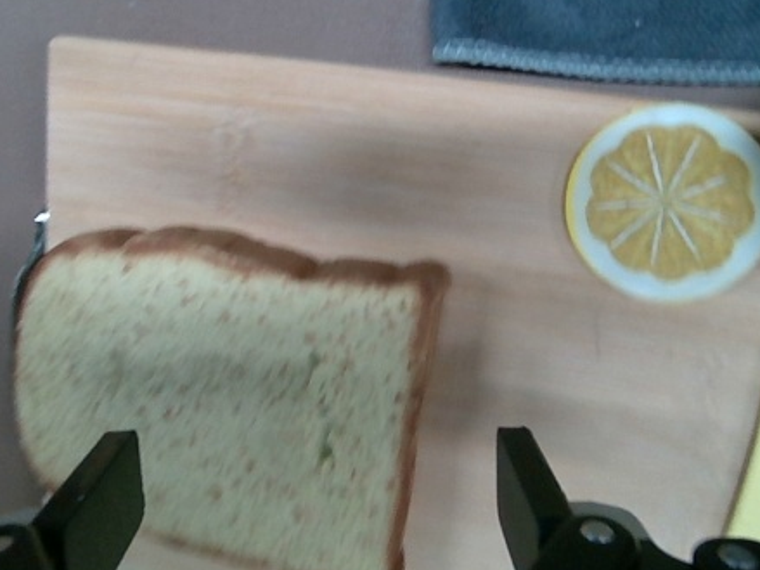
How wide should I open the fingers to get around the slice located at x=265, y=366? 141 mm
